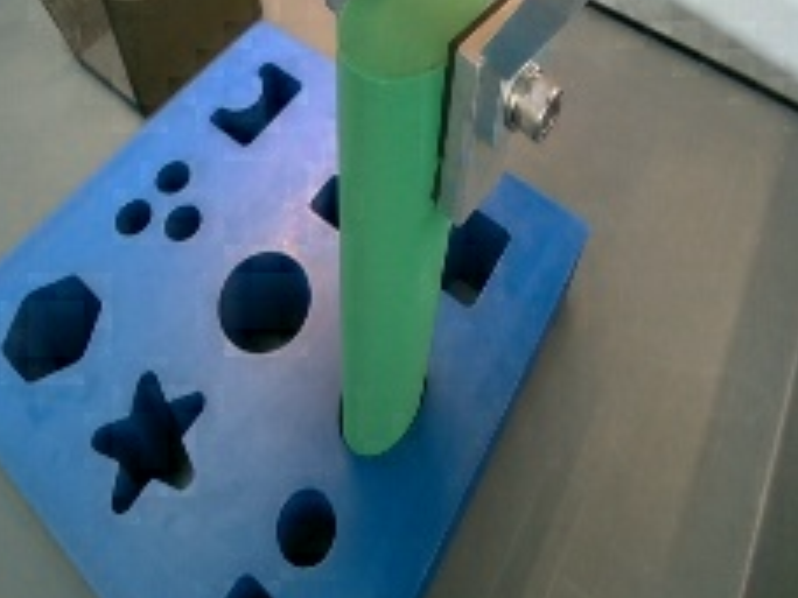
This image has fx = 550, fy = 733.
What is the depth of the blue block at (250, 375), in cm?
25.1
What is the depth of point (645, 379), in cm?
29.4
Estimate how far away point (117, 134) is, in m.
0.38
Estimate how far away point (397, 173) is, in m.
0.13
